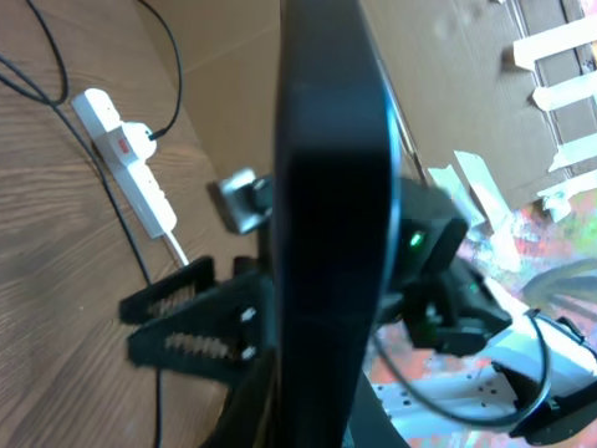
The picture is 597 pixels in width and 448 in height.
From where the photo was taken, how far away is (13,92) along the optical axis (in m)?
0.40

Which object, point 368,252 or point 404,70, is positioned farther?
point 404,70

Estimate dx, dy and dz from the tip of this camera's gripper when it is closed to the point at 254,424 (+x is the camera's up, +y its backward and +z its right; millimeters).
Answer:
(3, 34, -5)

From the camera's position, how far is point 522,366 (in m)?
0.41

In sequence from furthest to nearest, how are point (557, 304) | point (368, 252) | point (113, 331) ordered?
point (557, 304) → point (113, 331) → point (368, 252)

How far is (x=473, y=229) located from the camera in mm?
972

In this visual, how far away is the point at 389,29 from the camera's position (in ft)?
2.84

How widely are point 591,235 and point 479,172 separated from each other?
324 millimetres

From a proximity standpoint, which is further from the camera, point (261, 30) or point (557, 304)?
point (557, 304)

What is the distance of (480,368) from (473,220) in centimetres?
55.3

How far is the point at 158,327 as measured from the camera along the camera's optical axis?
0.21 m

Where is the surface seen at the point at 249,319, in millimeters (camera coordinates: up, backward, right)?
(-52, -219, -27)

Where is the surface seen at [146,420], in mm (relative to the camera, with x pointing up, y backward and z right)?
(-194, -394, -151)

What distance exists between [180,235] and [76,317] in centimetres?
28.5

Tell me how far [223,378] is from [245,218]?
0.326 ft

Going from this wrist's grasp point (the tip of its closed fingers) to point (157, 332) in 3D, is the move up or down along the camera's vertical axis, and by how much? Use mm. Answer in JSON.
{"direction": "down", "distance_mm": 23}

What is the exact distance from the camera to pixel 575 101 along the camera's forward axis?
89.0cm

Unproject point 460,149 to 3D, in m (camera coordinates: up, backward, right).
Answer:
(0.169, -0.925, 0.370)

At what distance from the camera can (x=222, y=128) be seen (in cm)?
93.3

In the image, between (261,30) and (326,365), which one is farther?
(261,30)

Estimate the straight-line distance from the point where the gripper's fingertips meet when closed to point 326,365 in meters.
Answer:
0.04

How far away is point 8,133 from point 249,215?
0.28 metres

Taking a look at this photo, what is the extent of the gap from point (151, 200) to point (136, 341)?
362 millimetres

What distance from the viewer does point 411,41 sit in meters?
0.87

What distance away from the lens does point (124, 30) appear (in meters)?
0.77

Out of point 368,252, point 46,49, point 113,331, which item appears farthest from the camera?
point 46,49

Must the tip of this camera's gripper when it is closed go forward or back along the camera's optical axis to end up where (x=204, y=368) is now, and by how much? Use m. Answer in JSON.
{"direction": "forward", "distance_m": 0.122}
